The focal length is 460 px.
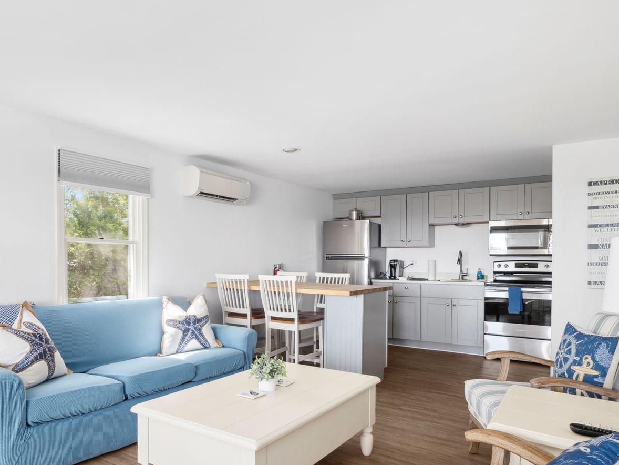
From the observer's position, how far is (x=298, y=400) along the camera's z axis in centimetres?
238

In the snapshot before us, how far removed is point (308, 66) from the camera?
2.73 metres

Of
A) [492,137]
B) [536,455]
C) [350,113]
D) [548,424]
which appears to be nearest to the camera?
[536,455]

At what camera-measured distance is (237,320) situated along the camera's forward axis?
15.6 feet

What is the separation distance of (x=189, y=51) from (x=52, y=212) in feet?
6.21

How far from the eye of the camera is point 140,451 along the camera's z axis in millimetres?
2149

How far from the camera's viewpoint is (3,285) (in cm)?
314

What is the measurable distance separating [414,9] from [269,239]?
4.19 meters

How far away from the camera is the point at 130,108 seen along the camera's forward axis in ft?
10.9

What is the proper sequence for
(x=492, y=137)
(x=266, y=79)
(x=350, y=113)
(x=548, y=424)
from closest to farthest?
1. (x=548, y=424)
2. (x=266, y=79)
3. (x=350, y=113)
4. (x=492, y=137)

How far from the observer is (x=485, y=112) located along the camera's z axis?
3.63m

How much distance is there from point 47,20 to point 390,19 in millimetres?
1569

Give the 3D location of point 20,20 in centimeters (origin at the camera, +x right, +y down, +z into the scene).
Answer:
(-133, -97, 211)

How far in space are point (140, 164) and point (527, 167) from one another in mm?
4284

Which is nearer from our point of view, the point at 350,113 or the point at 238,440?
the point at 238,440

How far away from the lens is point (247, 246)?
5.67 m

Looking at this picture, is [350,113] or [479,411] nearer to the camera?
[479,411]

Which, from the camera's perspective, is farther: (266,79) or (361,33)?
(266,79)

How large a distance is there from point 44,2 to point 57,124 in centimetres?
183

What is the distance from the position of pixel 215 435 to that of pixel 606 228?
4.05 m

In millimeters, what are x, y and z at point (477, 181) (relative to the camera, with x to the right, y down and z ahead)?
(2227, -654, 6534)

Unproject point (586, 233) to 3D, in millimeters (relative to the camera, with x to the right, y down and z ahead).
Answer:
(2513, 33, 4497)

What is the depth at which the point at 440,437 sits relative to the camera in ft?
10.3
